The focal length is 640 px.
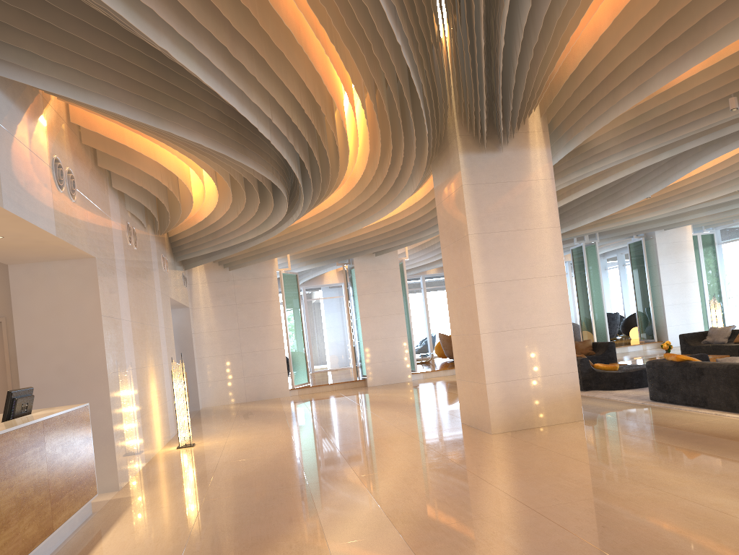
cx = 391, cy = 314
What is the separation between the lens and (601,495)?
4.82m

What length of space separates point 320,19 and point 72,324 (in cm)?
431

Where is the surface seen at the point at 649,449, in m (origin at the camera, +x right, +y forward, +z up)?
(2.48, 6.16, -1.30)

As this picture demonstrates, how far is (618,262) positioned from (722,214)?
27.7ft

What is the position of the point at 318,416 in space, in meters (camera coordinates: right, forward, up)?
(-1.36, 11.88, -1.89)

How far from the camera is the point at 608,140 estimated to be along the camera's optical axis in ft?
30.1

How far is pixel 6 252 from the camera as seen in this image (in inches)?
247

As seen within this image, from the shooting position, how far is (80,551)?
16.2ft

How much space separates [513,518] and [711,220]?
16.2 metres

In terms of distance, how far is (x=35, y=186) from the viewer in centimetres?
535

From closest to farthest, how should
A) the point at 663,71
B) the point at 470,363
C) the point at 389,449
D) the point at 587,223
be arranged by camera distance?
the point at 663,71 → the point at 389,449 → the point at 470,363 → the point at 587,223

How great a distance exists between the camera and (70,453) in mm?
5514

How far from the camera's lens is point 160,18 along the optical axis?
14.4 feet

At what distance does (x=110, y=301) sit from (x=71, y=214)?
152 centimetres

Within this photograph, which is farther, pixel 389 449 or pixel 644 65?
pixel 389 449

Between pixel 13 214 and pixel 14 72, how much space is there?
102cm

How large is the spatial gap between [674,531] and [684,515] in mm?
323

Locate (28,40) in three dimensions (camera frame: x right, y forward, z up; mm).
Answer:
(-2572, 4533, 1941)

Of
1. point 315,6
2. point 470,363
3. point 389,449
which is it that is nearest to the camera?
point 315,6

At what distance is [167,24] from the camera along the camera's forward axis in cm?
447

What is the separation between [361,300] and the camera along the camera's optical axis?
57.1ft

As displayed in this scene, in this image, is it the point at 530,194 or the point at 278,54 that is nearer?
the point at 278,54

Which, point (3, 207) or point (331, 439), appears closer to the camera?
point (3, 207)
